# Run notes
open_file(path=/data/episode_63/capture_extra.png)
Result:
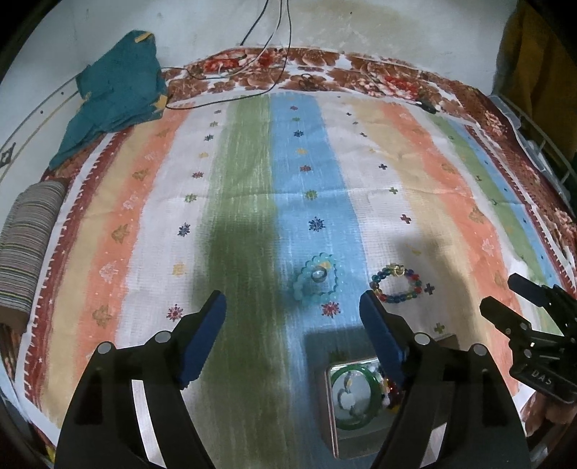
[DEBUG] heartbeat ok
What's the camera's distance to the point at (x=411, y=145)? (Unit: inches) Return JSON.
{"estimate_in": 17.1}
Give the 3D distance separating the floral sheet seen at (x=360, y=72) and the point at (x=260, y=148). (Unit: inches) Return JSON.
{"estimate_in": 23.3}
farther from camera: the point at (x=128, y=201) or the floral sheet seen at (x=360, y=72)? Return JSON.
{"estimate": "floral sheet seen at (x=360, y=72)"}
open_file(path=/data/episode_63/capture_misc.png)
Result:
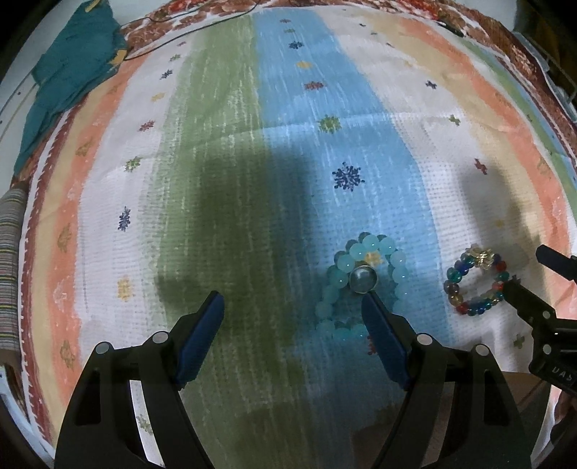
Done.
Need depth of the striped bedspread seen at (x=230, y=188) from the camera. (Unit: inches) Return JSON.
{"estimate_in": 6.3}
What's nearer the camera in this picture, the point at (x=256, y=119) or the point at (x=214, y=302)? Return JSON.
{"estimate": "point at (x=214, y=302)"}
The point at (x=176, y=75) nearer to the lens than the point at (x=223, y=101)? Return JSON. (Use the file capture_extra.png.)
{"estimate": false}
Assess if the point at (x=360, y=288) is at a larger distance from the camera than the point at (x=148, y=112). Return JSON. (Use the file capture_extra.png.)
{"estimate": false}
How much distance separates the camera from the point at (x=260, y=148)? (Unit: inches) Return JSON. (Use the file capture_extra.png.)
{"estimate_in": 15.5}
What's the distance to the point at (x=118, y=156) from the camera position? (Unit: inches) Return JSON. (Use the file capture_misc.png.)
{"estimate_in": 6.9}
